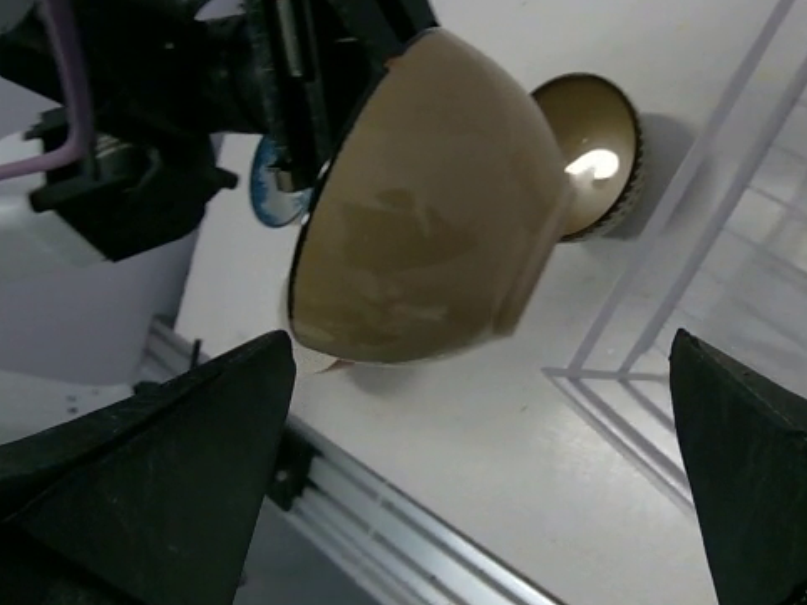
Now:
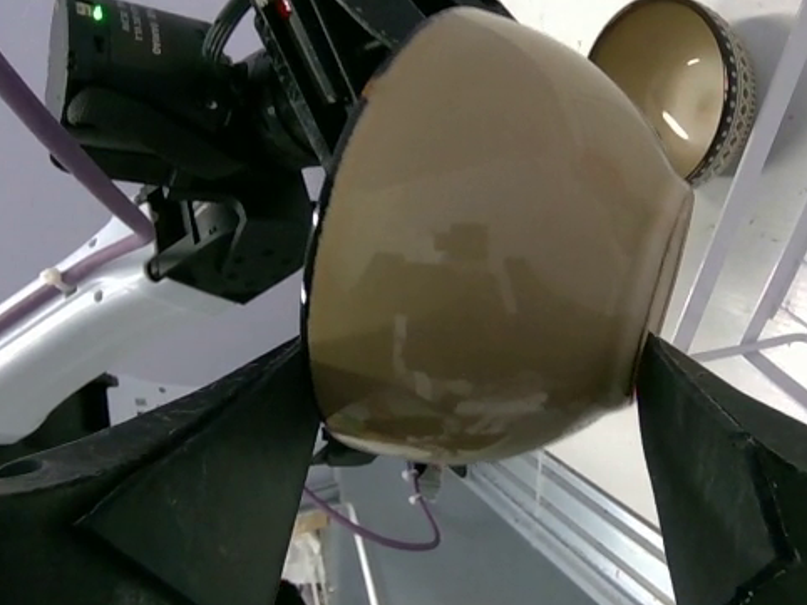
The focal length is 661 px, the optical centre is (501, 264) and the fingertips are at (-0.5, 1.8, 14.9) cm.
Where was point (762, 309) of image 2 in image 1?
[636, 348]
